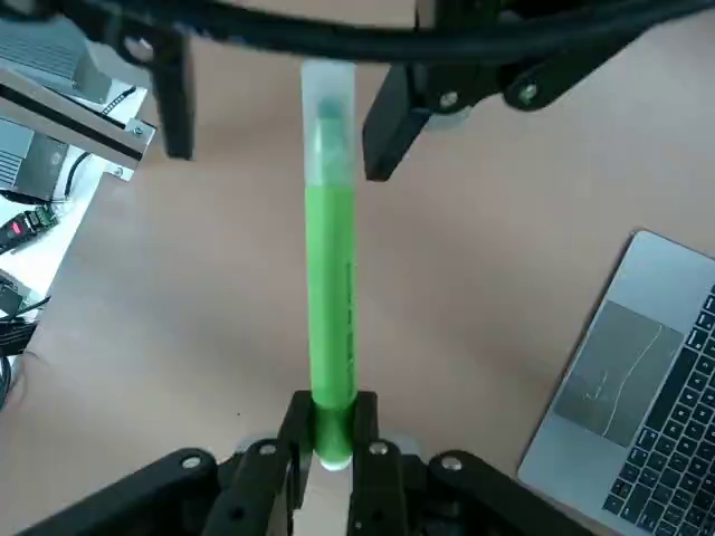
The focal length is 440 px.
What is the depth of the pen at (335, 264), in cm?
13.1
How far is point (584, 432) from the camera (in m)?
0.465
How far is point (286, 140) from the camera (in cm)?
52.9
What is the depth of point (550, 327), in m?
0.479
